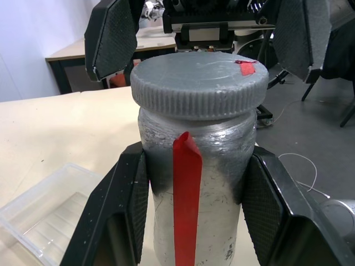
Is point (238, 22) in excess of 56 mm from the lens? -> Yes
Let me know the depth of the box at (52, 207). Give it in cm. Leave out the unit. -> 29.3
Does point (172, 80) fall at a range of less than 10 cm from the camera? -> Yes
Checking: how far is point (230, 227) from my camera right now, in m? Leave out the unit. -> 0.089
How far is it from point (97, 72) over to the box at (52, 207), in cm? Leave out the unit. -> 28.2
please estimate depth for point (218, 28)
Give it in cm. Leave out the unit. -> 13.0
